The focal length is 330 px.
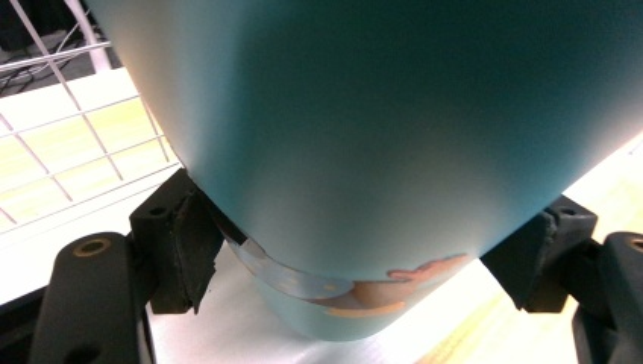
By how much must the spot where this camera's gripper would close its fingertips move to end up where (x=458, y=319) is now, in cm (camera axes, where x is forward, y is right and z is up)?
(4.5, 5.9, -6.9)

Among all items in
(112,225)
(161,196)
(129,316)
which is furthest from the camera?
(112,225)

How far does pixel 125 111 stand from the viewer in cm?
25.0

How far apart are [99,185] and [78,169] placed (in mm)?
24

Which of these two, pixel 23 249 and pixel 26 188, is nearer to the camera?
pixel 23 249

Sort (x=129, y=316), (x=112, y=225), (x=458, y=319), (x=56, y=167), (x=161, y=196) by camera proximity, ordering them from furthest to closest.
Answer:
(x=56, y=167) > (x=112, y=225) > (x=458, y=319) > (x=161, y=196) > (x=129, y=316)

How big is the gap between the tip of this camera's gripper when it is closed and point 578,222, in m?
0.064

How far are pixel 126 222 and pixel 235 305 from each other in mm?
80

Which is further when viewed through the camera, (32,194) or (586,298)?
(32,194)

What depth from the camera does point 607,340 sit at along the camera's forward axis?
0.216 ft

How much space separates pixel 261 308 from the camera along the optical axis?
15.4cm

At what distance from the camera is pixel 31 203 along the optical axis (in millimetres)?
188

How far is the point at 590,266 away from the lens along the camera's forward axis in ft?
0.230

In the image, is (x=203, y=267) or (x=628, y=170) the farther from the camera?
(x=628, y=170)

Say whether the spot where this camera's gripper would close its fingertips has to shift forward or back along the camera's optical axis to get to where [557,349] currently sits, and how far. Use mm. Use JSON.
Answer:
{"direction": "forward", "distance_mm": 38}

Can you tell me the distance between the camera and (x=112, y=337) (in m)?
0.050

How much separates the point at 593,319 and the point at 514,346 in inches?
3.70

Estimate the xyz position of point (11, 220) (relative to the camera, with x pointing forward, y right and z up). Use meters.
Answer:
(0.176, -0.167, -0.021)

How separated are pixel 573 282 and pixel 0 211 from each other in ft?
0.835

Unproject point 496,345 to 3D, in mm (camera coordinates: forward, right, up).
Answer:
(146, 78, -73)

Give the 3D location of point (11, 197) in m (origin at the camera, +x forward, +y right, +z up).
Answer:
(0.190, -0.181, -0.009)

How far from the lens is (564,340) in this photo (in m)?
0.149

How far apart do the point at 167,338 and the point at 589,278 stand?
0.152 m

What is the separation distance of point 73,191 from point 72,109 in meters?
0.096

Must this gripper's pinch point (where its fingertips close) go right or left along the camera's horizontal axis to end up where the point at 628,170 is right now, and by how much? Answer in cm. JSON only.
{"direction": "right", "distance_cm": 20.7}

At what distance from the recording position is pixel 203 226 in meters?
0.086

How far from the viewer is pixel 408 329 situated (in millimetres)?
149
